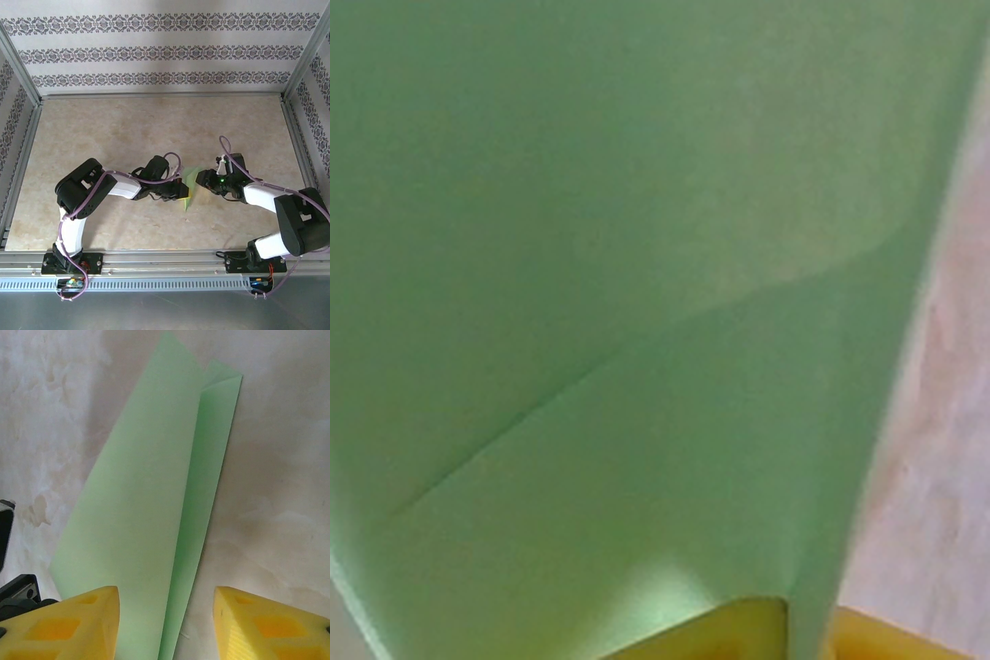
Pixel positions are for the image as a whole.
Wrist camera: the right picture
the surface at (651, 457) to the thin light green paper sheet at (477, 22) straight line (mm)	43
viewer distance to the surface at (404, 111) (mm)	73
range delta the surface at (660, 62) minus the surface at (372, 227) (mm)	21
measured depth of the thin light green paper sheet at (477, 22) (mm)	76
the surface at (388, 655) camera distance (mm)	83
the surface at (404, 536) depth estimate (mm)	81
the surface at (651, 457) distance from lens (mm)	100
